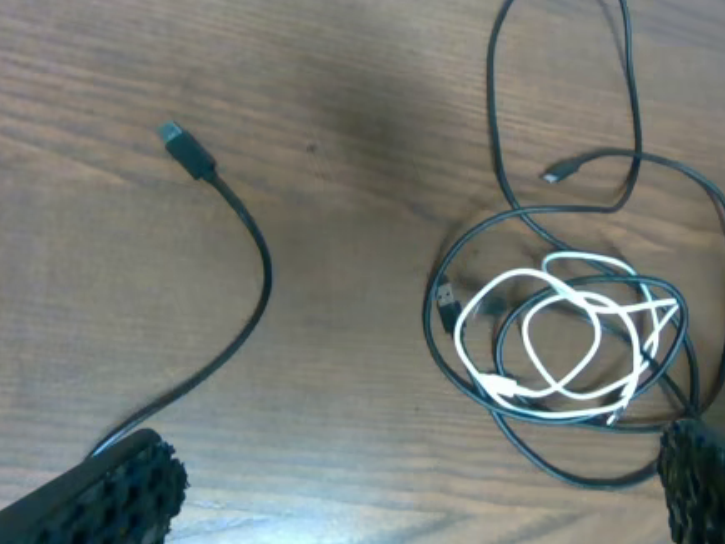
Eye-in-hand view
Question: Depth to the spot at pixel 602,397, please. (in cm)
Answer: 34.8cm

Question: Depth to the spot at pixel 477,142, please. (in cm)
Answer: 37.4cm

Question: Depth to the spot at pixel 297,401, please. (in cm)
Answer: 31.5cm

Question: Depth to the spot at pixel 120,463, please. (in cm)
Answer: 8.4cm

Question: Depth to the spot at pixel 504,511, please. (in cm)
Answer: 31.9cm

Question: Depth to the small plug at pixel 182,141, please. (in cm)
Answer: 33.4cm

